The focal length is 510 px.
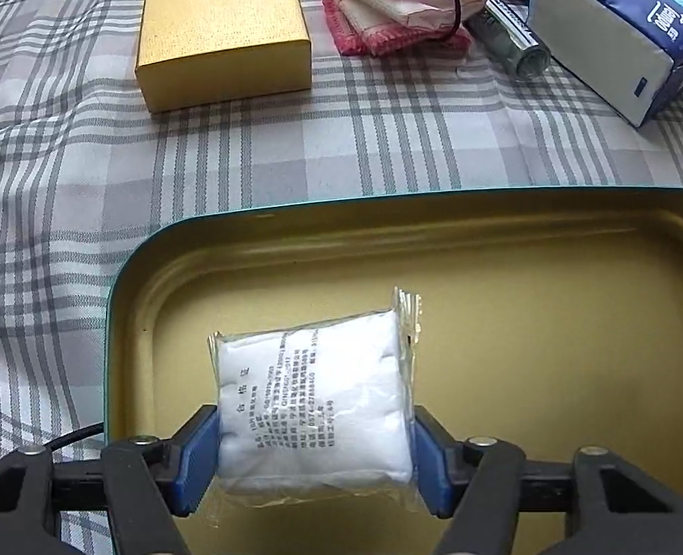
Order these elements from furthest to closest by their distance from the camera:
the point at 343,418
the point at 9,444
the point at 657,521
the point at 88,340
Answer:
the point at 88,340 > the point at 9,444 > the point at 343,418 > the point at 657,521

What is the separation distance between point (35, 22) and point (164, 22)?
0.15 metres

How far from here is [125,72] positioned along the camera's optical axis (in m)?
0.26

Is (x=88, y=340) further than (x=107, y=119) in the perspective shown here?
No

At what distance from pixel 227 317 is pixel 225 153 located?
8.4 centimetres

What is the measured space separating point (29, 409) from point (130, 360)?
0.06 metres

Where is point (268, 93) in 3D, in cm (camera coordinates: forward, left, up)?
(25.5, 3.8, 9.7)

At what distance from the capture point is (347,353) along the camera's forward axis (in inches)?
5.45

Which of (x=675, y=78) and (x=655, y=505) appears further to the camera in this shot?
(x=675, y=78)

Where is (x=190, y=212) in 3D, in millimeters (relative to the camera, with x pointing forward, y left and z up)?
(227, 69, 30)

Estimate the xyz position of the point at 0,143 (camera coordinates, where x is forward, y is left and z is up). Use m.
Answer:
(0.237, 0.193, 0.079)

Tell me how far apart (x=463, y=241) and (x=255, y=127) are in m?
0.12

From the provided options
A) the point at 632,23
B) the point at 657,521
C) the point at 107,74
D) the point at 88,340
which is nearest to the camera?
the point at 657,521

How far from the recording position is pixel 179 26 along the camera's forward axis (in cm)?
23.2

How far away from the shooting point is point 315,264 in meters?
0.22

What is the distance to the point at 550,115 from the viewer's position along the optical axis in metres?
0.26

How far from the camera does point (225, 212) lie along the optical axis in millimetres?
207

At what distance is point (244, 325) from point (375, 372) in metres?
0.09

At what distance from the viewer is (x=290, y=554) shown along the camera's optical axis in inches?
6.75

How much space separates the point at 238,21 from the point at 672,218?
0.26m

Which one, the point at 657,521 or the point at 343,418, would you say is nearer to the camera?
the point at 657,521

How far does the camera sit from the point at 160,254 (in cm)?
20.5

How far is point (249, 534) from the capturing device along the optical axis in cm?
17.3
